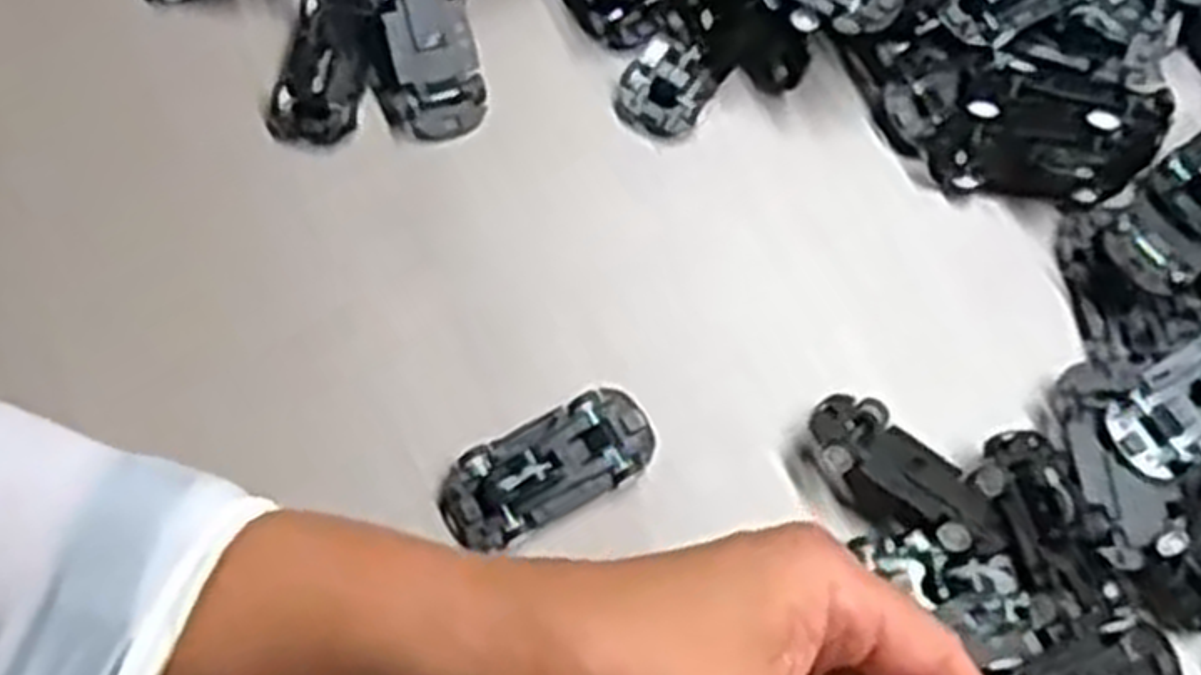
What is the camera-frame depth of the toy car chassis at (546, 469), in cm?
40.4
